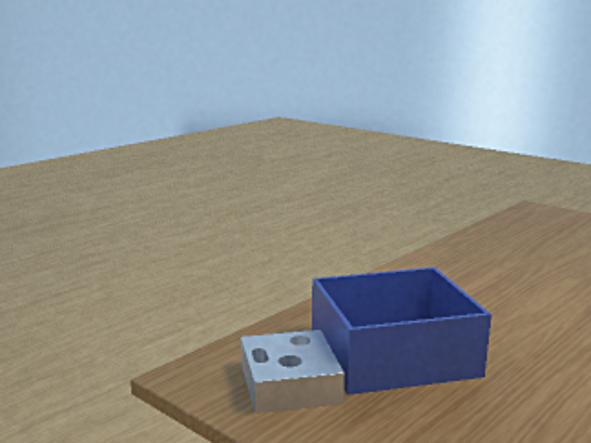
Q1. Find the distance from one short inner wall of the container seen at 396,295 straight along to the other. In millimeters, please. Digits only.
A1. 222

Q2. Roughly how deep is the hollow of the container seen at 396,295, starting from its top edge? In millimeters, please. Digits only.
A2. 107

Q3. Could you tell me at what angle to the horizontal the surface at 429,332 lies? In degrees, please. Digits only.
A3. 90

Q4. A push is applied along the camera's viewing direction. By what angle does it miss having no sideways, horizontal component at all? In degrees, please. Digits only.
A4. 72

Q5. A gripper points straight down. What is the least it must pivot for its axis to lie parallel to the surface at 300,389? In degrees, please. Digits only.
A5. 0

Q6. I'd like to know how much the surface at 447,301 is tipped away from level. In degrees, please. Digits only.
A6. 90

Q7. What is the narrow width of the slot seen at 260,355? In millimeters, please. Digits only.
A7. 24

